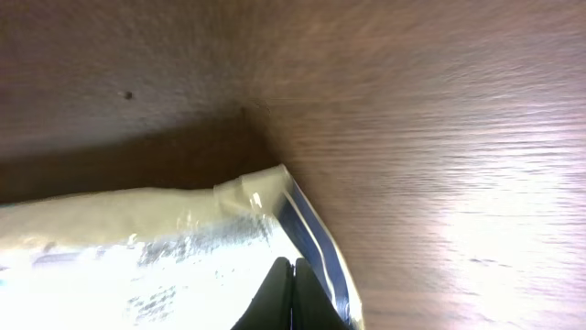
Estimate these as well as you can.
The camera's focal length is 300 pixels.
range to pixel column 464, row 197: 11 cm
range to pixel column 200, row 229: 12 cm
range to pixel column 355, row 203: 12 cm
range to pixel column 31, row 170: 14 cm
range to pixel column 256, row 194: 11 cm
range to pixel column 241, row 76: 10 cm
